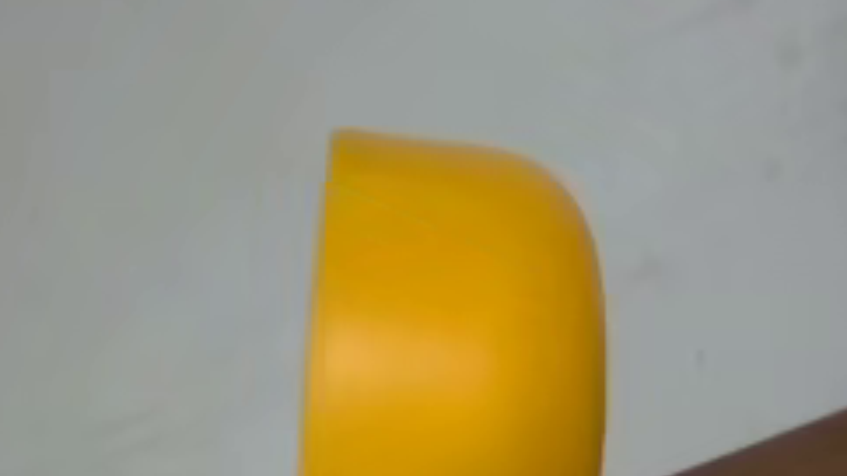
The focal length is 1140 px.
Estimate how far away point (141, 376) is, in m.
0.542
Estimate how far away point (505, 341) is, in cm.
9.5
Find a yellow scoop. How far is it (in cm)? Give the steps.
Pixel: (453, 400)
Edges: (301, 442), (598, 465)
Apparent span = √((598 − 301)² + (465 − 442)²) = 298 px
Actual span ≈ 2.6 cm
Depth = focal length × actual span ÷ apparent span = 1140 × 2.6 ÷ 298 = 9.9 cm
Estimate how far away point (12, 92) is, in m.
0.475
